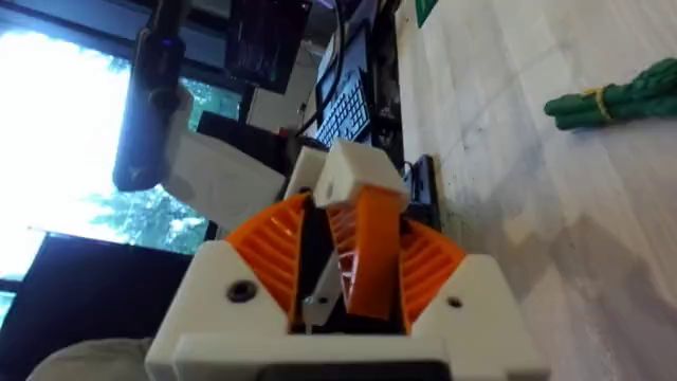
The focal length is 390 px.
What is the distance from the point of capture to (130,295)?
1.725 meters

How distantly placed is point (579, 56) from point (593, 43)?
0.013 m

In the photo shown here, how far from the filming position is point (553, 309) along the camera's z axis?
0.882 feet

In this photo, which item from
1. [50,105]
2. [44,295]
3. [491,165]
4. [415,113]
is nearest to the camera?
[491,165]

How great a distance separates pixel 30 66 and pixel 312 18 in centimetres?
236.5

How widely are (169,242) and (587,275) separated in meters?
3.317

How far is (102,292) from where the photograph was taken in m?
1.698

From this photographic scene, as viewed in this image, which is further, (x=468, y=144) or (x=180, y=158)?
(x=468, y=144)

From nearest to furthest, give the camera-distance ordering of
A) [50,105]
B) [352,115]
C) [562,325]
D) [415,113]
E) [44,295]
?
[562,325]
[415,113]
[352,115]
[44,295]
[50,105]

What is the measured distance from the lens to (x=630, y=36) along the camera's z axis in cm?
26.4

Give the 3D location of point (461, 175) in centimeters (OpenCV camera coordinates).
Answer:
(12.9, -1.0, 42.0)

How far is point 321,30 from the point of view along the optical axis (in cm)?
205.6

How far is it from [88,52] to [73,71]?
0.616ft

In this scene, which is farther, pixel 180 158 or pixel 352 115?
pixel 352 115

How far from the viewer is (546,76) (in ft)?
1.091

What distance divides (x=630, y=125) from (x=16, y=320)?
2104 millimetres

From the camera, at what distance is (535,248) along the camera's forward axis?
29.7cm

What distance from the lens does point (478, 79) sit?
434 mm

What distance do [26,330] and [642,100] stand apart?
82.16 inches

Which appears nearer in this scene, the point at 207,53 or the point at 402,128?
the point at 402,128

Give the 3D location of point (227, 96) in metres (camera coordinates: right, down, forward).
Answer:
(-1.008, -0.769, 3.391)

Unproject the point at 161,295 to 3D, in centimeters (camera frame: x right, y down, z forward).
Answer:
(-82.7, 50.7, 176.2)

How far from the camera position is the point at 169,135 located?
0.279 m
